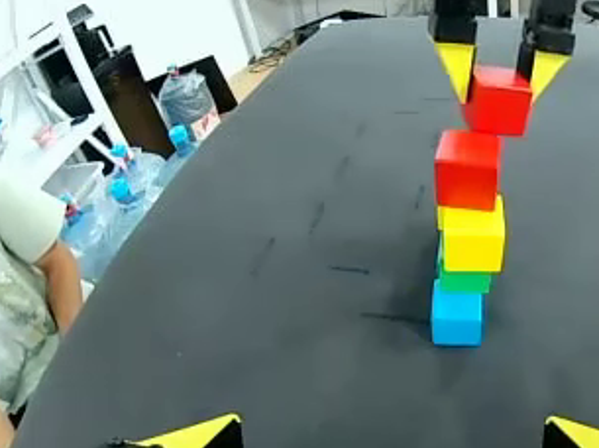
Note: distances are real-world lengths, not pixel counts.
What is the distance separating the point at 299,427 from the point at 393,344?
0.08 metres

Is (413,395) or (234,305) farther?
(234,305)

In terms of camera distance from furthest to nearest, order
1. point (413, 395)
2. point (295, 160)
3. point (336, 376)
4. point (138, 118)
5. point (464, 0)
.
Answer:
point (138, 118) → point (295, 160) → point (336, 376) → point (413, 395) → point (464, 0)

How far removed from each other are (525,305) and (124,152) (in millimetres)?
1453

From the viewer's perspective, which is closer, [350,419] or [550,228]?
[350,419]

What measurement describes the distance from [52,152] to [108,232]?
18.73 inches

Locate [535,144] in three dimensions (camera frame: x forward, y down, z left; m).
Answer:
(0.359, -0.086, -0.229)

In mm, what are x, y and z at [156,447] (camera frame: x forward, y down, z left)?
(77, 46, 34)

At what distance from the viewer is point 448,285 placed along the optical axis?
0.738 feet

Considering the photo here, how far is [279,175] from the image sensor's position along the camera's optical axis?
0.43 metres

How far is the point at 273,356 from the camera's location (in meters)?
0.27

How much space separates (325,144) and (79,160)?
1.81 meters

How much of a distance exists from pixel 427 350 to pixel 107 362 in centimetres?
26.1

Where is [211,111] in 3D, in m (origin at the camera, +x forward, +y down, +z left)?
(2.135, -0.603, 0.488)

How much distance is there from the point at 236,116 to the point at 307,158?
0.18 meters

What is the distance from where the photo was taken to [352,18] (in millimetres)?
2818

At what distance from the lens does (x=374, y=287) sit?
29.1cm

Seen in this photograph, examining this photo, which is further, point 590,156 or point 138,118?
point 138,118

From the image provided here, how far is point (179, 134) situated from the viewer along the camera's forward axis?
1.27 meters

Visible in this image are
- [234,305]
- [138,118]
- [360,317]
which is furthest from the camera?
[138,118]

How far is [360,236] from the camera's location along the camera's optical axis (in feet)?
1.09

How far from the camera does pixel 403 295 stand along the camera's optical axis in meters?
0.28

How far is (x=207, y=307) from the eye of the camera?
1.065 feet
